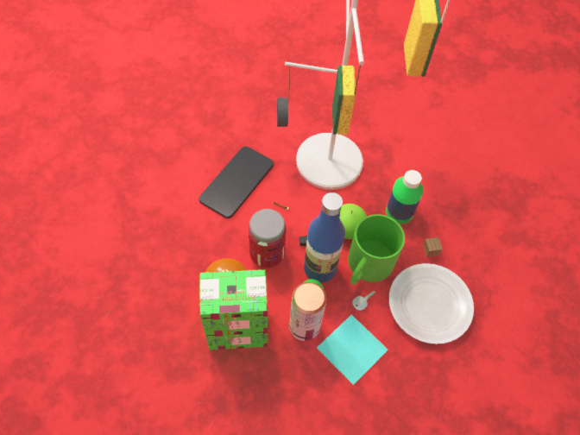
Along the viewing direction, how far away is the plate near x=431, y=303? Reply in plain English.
In this image, the depth of the plate near x=431, y=303 is roughly 104.4 cm.
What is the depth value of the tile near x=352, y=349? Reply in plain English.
As far as I can tell, the tile near x=352, y=349 is 99.9 cm from the camera.
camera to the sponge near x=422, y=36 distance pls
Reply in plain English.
The range from the camera to the sponge near x=422, y=36 is 89.9 cm.
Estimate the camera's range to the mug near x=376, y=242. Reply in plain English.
From where the picture was taken, the mug near x=376, y=242 is about 110.0 cm away.
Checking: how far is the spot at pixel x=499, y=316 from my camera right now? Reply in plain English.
The z-distance from the camera to the spot at pixel x=499, y=316 is 104.0 cm.
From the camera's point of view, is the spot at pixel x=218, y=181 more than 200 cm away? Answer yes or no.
No.
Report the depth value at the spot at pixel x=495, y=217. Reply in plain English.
The range from the camera to the spot at pixel x=495, y=217 is 114.2 cm.
